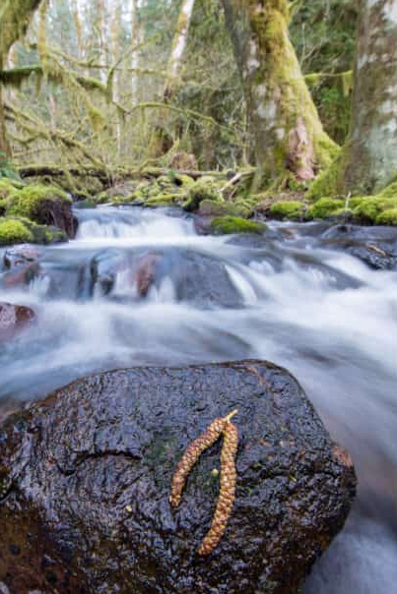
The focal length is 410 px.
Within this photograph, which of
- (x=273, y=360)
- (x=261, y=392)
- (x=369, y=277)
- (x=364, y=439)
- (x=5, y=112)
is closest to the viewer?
(x=261, y=392)

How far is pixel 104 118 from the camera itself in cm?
898

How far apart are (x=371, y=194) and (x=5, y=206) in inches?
212

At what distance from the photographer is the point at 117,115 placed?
35.4ft

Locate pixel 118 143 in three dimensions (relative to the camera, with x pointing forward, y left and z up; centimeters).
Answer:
(1144, 230, 433)

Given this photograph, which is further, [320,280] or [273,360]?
[320,280]

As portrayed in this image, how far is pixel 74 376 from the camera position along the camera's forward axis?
211cm

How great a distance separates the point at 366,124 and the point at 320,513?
6497 millimetres

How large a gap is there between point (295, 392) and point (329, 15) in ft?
46.0

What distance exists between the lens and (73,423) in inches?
46.8

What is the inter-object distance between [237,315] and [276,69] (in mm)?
5849

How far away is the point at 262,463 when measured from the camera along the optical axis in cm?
115

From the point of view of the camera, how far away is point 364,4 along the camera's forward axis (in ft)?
21.4

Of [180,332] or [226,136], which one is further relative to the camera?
[226,136]

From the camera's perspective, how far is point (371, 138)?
6448mm

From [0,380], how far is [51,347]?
20.1 inches

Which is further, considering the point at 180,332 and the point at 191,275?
the point at 191,275

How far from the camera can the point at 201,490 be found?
1.05 meters

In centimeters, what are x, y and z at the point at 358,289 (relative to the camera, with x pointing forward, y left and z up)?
(431, -155, 6)

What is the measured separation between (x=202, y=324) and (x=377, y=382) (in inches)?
49.0

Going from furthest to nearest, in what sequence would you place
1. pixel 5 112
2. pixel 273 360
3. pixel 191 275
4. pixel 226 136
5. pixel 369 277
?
pixel 226 136 → pixel 5 112 → pixel 369 277 → pixel 191 275 → pixel 273 360

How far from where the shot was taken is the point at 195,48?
13574 millimetres

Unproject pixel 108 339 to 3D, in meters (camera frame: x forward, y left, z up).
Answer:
(2.75, 0.63, -0.30)
